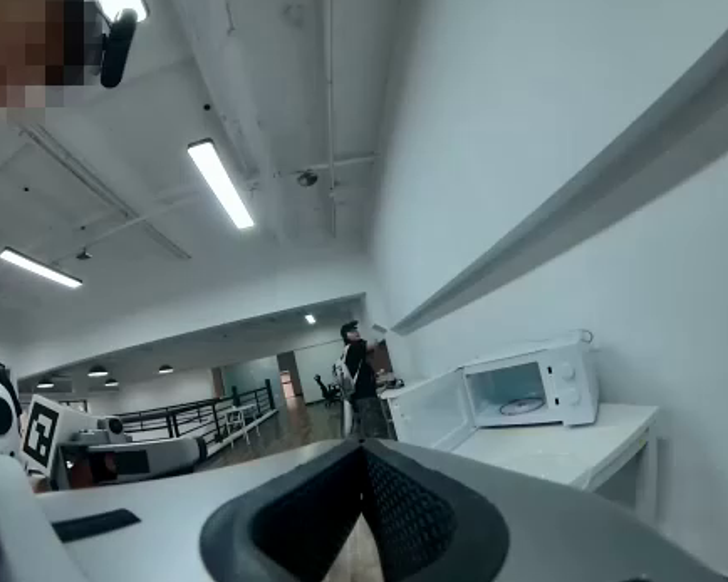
microwave (x, y) = [512, 388]
